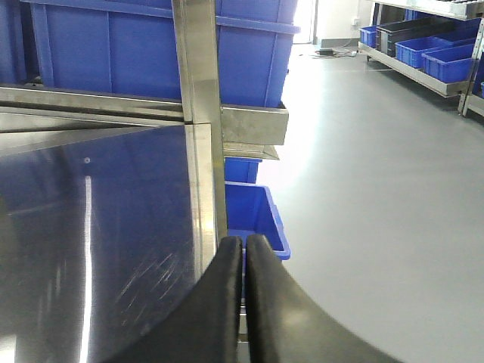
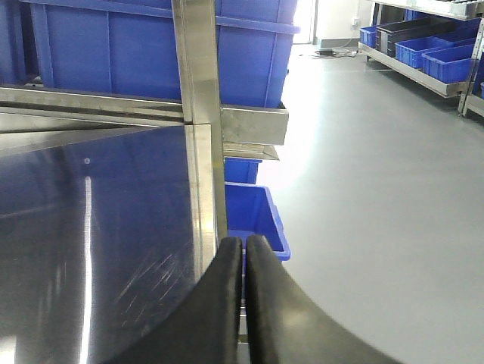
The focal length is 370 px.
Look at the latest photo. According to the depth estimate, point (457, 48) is 2.72m from the camera.
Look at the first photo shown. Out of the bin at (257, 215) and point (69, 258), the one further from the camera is the bin at (257, 215).
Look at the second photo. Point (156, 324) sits 0.28m from the camera.
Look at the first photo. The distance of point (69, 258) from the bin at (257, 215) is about 0.77m.
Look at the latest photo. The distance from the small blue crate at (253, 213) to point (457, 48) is 2.44m.
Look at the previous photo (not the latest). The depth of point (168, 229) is 0.38m.
